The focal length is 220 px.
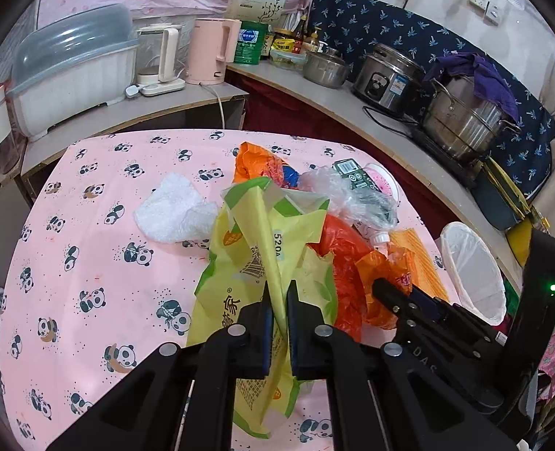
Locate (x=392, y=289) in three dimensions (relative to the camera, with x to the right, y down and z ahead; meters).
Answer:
(0.090, 0.050, 0.154)

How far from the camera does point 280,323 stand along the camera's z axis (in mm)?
92

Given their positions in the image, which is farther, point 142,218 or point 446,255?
point 446,255

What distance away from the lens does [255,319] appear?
0.277 ft

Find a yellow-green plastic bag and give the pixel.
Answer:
(243, 247)

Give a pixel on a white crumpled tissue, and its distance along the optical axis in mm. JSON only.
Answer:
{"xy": [170, 214], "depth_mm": 247}

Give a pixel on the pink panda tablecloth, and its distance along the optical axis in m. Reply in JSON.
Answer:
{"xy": [97, 247], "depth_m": 0.193}

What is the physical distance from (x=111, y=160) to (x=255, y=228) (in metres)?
0.33

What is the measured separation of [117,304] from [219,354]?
6.87 inches

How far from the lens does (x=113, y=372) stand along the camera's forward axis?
0.412 feet

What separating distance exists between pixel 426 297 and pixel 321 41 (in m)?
1.31

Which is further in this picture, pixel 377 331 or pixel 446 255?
pixel 446 255

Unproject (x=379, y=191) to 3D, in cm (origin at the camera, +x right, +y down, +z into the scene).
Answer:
(15.2, -5.2, 30.8)

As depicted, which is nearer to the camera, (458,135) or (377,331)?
(377,331)

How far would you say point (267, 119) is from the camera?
2.413 ft

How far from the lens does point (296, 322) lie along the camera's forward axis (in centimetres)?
8.2

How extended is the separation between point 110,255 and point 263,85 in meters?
0.67

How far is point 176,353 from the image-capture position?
6.3cm

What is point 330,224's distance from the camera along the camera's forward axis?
20.5 centimetres

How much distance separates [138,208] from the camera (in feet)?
0.79
